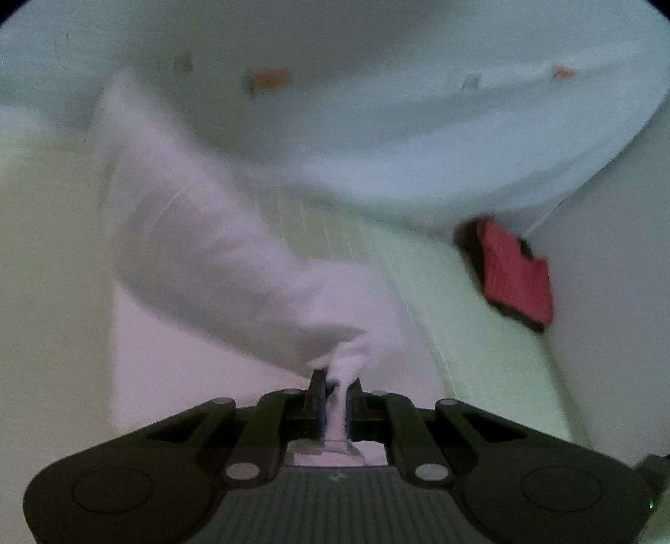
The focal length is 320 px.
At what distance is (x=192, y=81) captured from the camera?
1.229 ft

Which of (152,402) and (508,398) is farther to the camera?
(508,398)

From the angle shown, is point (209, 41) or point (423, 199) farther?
point (423, 199)

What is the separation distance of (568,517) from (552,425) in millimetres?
602

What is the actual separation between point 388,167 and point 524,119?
27.5cm

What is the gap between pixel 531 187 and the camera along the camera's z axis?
0.599m

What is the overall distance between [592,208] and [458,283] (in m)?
0.452

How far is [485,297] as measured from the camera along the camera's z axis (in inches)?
24.35

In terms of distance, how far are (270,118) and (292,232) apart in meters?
0.180

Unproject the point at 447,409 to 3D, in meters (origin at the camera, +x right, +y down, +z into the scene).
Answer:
(0.033, 0.040, 0.083)

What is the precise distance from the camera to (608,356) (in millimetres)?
510

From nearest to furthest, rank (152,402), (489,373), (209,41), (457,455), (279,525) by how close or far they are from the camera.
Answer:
(279,525), (457,455), (152,402), (209,41), (489,373)

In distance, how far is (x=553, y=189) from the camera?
0.614m

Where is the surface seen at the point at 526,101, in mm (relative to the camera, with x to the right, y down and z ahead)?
(327, -304, 422)

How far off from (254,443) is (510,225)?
31.47 inches

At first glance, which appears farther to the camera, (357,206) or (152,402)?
(357,206)

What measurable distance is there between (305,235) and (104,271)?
267mm

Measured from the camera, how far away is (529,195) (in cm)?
62.1

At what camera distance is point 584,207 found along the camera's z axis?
2.039 ft

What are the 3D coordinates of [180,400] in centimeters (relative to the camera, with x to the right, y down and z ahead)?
(-12.2, 9.8, 21.5)

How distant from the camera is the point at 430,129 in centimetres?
47.0

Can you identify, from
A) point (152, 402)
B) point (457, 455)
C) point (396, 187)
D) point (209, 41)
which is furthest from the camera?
point (396, 187)

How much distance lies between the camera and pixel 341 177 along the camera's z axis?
1.711ft
